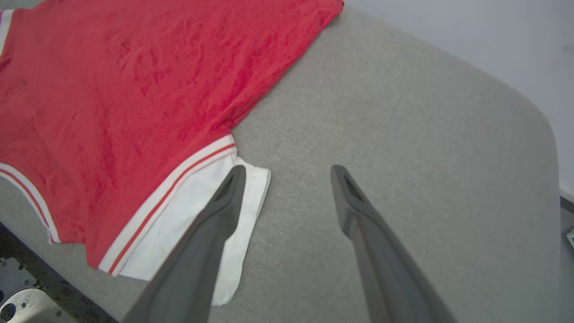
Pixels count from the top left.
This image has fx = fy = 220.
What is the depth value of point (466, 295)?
200 mm
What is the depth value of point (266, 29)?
290 mm
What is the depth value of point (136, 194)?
205 mm
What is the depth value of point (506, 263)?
216 mm
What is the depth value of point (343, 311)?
188 mm
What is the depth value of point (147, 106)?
232 mm
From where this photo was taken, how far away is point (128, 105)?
231 mm
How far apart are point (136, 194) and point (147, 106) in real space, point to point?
94 mm
